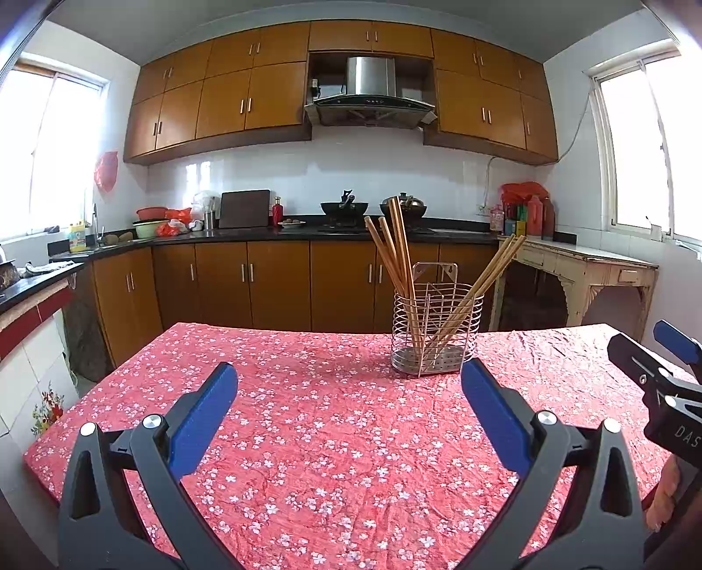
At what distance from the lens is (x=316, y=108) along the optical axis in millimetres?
1480

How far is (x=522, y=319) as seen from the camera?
1217 mm

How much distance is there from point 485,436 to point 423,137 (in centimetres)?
213.8

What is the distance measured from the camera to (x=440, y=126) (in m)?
1.511

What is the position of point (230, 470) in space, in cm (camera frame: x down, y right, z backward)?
(18.9, -12.2, -20.8)

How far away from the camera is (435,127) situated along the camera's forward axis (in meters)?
1.582

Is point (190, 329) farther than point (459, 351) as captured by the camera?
Yes

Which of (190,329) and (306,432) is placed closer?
(306,432)

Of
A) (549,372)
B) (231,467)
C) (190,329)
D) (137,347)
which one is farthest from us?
(137,347)

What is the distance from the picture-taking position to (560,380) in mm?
344

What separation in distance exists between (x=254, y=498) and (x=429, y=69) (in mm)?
2329

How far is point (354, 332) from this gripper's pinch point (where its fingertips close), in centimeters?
154.6

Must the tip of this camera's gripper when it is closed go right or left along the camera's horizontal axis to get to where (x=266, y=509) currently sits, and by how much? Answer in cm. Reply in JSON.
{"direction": "left", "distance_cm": 7.5}

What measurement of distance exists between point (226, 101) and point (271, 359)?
6.172ft

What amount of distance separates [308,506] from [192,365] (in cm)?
32.1

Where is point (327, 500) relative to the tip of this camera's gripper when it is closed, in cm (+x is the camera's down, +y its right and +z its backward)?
(16.1, -2.1, -5.9)

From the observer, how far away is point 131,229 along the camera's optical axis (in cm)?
173.2

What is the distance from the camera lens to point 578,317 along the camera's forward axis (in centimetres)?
79.0

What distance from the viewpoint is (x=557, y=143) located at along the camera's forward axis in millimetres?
1494

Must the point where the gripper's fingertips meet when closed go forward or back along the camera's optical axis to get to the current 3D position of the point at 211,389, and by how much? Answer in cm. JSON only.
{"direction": "back", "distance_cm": 4.1}

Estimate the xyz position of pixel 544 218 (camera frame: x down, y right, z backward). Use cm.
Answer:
(-51.9, 150.6, -165.8)

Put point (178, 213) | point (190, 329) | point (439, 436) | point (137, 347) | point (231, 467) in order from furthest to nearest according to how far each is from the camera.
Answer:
point (178, 213) > point (137, 347) > point (190, 329) > point (439, 436) > point (231, 467)

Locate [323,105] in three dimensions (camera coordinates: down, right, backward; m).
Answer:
(-1.127, -0.170, -1.420)

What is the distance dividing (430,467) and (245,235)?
1538 millimetres

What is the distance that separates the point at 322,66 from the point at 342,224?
4.270ft

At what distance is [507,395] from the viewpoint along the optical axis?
0.256ft

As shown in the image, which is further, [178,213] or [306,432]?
[178,213]
